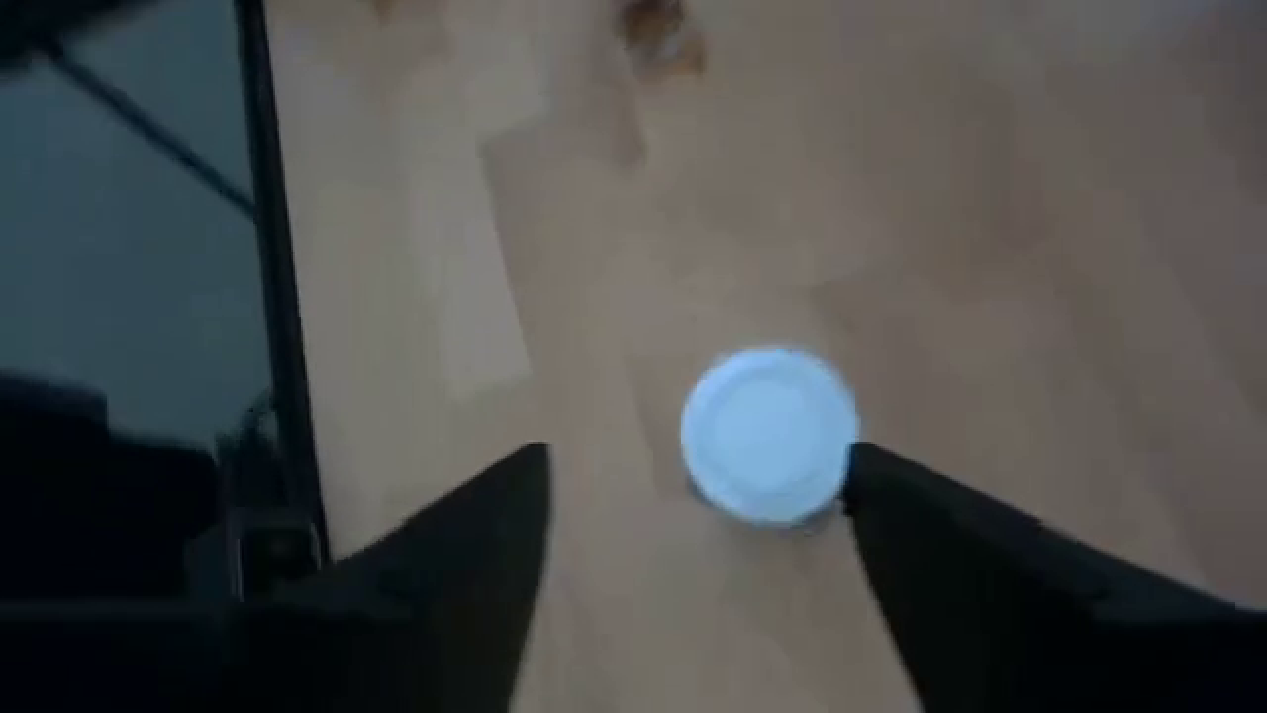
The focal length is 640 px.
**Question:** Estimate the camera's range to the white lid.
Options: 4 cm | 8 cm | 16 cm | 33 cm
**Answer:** 16 cm

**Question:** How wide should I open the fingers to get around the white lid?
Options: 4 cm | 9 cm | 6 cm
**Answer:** 4 cm

